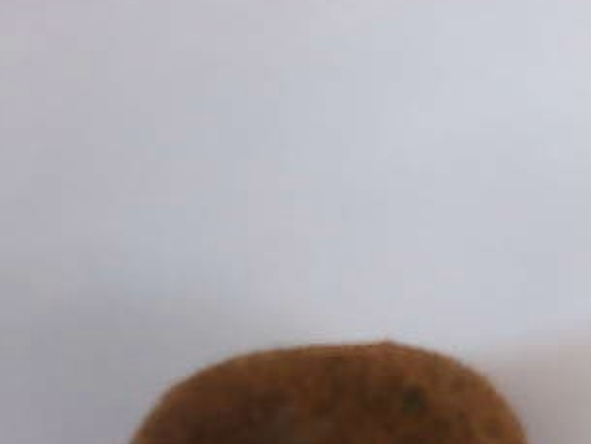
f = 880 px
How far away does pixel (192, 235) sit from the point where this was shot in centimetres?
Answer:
13.2
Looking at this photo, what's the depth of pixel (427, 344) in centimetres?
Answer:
13.3
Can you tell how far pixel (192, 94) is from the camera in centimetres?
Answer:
13.1
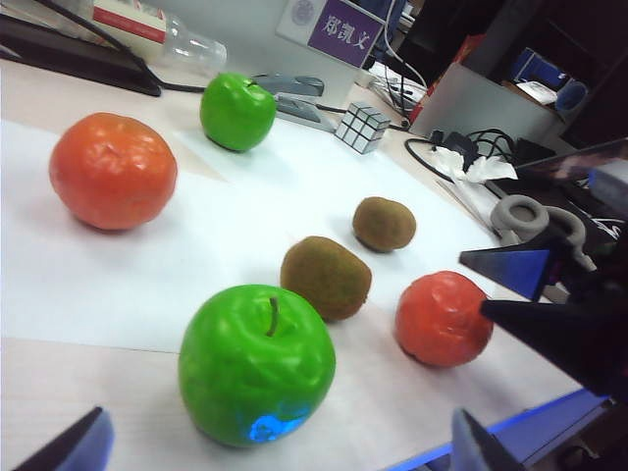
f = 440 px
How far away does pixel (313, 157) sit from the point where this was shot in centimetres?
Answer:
60.5
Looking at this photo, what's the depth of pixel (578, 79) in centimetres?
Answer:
129.7
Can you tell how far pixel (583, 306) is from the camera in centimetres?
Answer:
27.4
